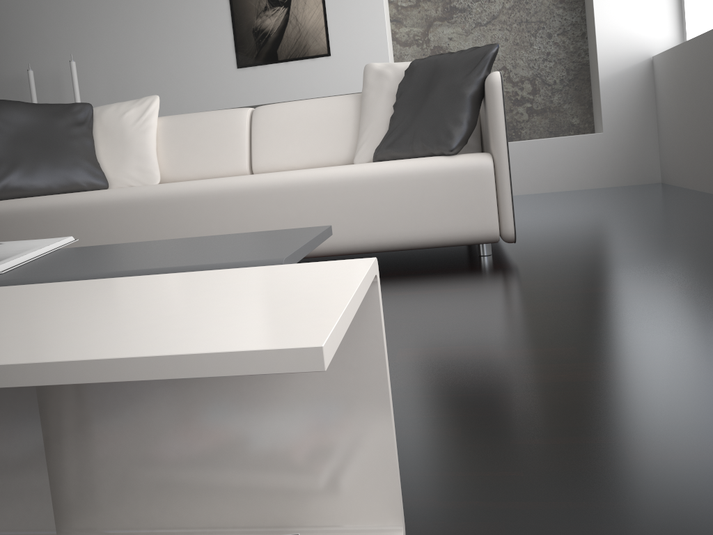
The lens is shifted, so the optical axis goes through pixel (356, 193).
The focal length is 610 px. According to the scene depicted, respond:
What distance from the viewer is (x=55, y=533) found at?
67 cm

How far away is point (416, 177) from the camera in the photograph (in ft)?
7.13

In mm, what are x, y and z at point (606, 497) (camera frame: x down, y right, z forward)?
(351, 290, 709)

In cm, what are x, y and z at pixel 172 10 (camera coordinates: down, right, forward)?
(-143, -144, 480)

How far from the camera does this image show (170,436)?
2.26 ft

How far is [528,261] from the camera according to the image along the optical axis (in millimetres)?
2080

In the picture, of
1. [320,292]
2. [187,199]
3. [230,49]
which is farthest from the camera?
[230,49]

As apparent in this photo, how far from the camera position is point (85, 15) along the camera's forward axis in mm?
4936

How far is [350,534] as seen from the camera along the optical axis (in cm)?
66

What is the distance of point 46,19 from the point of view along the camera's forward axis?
197 inches

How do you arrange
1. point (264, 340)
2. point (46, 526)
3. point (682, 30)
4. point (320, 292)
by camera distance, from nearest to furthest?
point (264, 340) < point (320, 292) < point (46, 526) < point (682, 30)

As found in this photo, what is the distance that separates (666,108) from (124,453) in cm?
412

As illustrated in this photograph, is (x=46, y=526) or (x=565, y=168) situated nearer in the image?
(x=46, y=526)

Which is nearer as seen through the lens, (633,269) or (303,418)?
(303,418)

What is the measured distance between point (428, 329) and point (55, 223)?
64.9 inches

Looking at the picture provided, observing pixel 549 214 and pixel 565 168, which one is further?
pixel 565 168

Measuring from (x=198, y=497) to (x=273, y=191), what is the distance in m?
1.60

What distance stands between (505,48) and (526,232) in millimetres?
2343

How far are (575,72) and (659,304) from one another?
11.4ft

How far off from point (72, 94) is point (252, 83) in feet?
5.07

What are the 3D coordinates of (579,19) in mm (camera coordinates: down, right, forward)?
(-1286, 1650, 4533)

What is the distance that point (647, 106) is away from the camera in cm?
424

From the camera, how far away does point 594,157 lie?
433 centimetres
